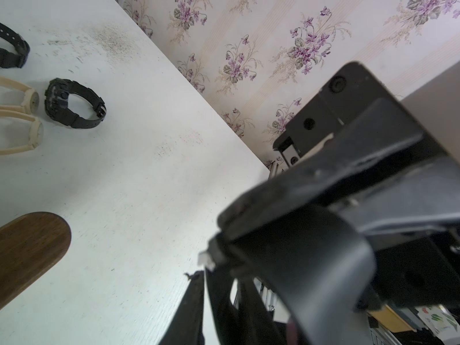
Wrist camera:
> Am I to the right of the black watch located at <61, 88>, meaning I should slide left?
Yes
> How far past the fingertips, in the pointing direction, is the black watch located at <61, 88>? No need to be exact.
24 centimeters
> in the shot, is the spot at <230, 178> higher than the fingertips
Yes
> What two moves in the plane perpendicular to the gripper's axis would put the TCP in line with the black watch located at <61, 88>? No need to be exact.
23 centimeters to the left, 6 centimeters up
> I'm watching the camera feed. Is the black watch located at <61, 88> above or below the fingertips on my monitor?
Above
